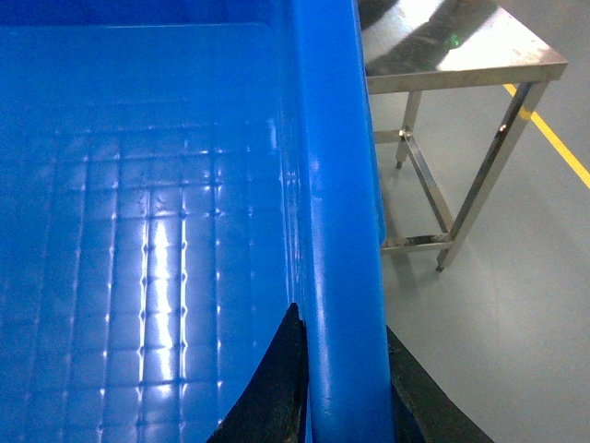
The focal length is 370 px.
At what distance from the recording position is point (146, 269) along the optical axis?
229 mm

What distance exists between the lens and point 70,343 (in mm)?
217

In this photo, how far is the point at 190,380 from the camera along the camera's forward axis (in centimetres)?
21.5

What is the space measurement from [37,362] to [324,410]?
0.217 m

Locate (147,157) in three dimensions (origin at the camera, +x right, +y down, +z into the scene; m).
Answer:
(-0.104, -0.049, 0.247)

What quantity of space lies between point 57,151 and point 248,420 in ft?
0.847

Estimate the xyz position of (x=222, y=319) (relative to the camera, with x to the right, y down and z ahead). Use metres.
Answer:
(-0.048, 0.054, 0.223)

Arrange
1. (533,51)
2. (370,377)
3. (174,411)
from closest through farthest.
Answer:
1. (370,377)
2. (174,411)
3. (533,51)

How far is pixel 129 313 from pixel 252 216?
9.4cm

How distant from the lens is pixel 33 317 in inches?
8.70

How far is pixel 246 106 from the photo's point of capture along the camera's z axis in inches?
10.20

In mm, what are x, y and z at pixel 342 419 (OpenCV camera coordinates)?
(8, 36, 70)

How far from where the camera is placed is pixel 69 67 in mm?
260

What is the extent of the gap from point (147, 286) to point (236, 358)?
0.230ft

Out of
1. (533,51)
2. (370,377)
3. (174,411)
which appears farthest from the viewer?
(533,51)

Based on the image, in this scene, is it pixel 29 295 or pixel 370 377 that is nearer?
pixel 370 377

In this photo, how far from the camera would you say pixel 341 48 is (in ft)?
0.283

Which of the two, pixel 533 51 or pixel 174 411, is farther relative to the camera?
pixel 533 51

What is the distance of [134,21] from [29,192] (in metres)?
0.143

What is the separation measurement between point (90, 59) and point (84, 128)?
0.175 feet

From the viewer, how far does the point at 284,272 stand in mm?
233

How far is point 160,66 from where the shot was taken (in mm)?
264

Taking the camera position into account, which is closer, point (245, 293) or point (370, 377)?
point (370, 377)
